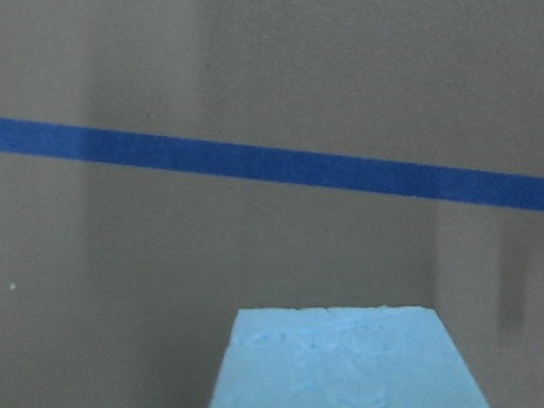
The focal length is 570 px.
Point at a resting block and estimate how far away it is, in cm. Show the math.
Location: (344, 363)
Edge pixels: (223, 365), (464, 365)
Apparent size = 464 - 223 = 241 px
Physical size: about 5.6 cm
Distance from the camera = focal length * physical size / apparent size = 570 * 5.6 / 241 = 13.2 cm
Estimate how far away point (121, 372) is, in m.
0.180
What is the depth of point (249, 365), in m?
0.134
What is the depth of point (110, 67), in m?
0.169
